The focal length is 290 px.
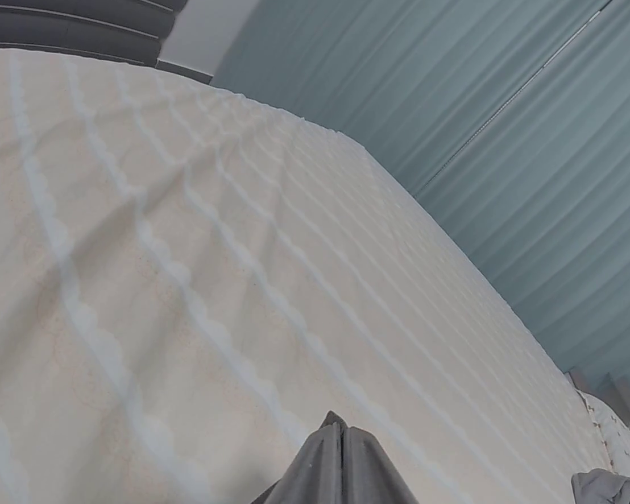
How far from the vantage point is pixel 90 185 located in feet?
0.73

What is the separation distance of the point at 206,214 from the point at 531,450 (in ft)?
2.03

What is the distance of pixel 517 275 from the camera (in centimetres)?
128.5

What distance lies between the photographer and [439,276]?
0.67m

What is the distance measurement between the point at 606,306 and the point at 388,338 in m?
1.58

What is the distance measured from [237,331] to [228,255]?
8.1 centimetres

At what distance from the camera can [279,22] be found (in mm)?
1626

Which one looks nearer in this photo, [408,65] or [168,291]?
[168,291]

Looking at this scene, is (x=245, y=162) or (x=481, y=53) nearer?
(x=245, y=162)

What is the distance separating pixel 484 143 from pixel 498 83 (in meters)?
0.31

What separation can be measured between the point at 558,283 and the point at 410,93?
48.06 inches

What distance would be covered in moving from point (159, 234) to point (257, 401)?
6.20 inches

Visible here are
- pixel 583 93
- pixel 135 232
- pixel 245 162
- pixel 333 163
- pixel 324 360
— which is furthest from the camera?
pixel 583 93

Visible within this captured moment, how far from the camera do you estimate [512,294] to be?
131.5 centimetres

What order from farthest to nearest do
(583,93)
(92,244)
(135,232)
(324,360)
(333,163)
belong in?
(583,93), (333,163), (324,360), (135,232), (92,244)

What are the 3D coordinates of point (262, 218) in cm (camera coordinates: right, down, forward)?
(-6.3, -4.1, 35.3)

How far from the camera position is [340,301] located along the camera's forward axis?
0.34 metres

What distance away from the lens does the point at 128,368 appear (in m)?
0.15

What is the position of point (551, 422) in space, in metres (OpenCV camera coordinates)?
(0.572, 0.405, 0.507)

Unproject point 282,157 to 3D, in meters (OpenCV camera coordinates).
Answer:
(-0.062, -0.179, 0.550)

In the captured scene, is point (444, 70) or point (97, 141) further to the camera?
point (444, 70)

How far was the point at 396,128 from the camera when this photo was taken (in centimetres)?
145.6

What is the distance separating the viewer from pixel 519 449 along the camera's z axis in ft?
1.13
